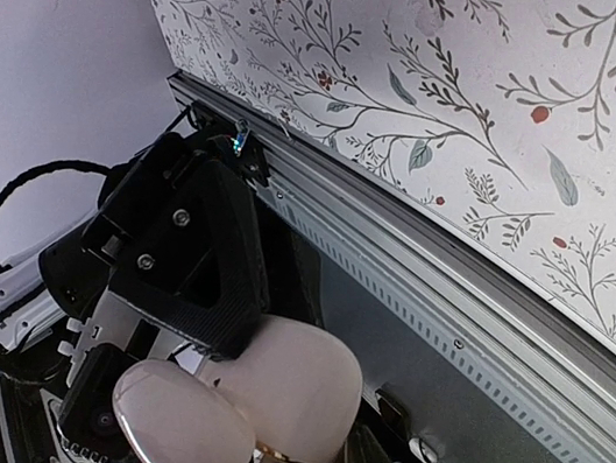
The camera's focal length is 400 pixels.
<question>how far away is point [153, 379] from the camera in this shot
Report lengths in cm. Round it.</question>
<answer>9 centimeters</answer>
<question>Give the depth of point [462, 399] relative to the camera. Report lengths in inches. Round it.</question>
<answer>15 inches</answer>
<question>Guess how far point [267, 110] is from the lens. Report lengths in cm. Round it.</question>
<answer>39 centimeters</answer>
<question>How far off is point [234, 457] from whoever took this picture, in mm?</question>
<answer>73 millimeters</answer>
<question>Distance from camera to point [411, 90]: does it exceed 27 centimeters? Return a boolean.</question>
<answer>false</answer>
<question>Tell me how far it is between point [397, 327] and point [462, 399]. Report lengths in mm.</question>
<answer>110 millimeters</answer>
